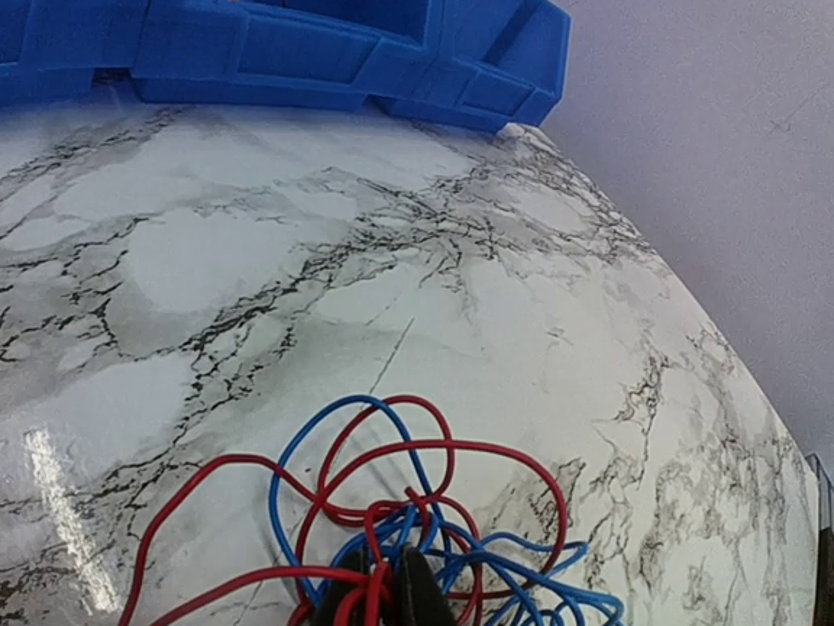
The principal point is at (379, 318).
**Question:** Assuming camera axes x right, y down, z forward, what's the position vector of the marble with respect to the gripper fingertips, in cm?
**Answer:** -6.9, -6.3, 4.0

